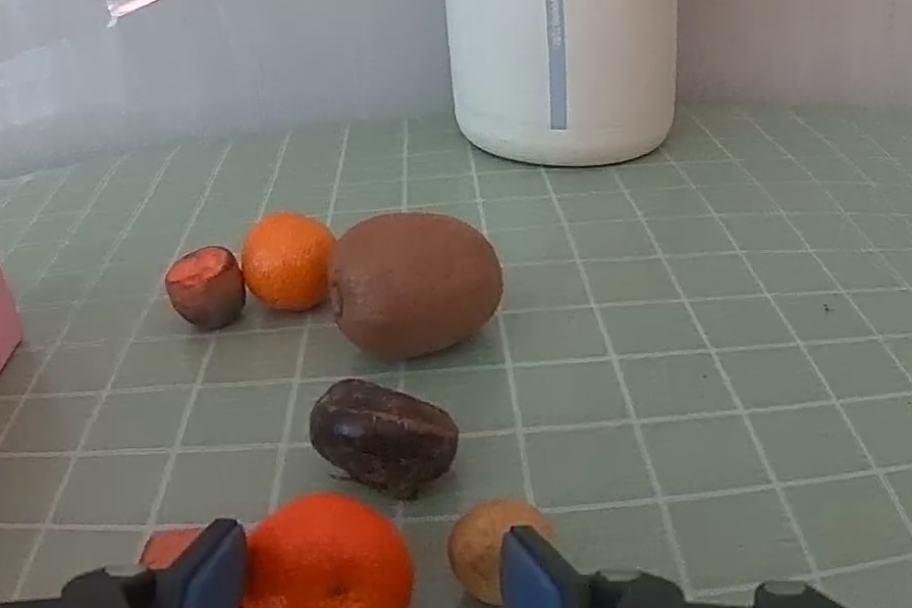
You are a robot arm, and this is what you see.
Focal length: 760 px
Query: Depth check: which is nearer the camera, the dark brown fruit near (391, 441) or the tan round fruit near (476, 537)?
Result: the tan round fruit
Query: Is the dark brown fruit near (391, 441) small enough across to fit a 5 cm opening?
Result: yes
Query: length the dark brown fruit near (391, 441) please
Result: ~4.0 cm
